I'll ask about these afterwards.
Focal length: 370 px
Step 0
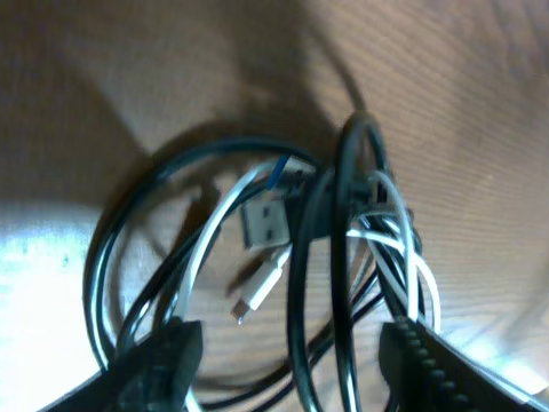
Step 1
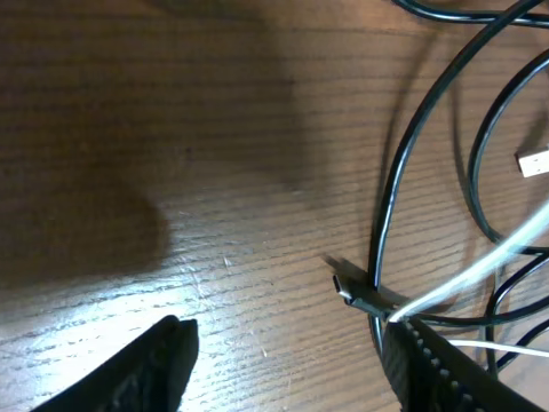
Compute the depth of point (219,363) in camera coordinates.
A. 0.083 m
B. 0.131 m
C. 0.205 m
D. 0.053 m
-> B.
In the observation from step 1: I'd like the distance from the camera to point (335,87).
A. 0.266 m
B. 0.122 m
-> B.
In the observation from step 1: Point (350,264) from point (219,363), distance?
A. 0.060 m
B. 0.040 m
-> A.
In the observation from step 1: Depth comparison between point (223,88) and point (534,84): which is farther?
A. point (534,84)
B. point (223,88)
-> A.
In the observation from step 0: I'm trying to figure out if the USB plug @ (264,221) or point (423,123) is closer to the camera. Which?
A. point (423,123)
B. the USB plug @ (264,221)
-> B.
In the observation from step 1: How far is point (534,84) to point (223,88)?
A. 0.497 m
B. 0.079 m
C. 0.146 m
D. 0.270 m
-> C.
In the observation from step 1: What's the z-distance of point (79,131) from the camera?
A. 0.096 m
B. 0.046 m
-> A.
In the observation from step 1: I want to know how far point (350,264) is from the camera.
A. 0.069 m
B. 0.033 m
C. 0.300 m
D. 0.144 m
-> D.
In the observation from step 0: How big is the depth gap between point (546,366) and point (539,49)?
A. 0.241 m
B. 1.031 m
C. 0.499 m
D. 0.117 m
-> C.
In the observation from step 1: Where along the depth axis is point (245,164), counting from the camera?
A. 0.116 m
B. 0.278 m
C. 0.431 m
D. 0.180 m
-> A.
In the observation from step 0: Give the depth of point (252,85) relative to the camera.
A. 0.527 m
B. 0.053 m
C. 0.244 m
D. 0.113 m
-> D.
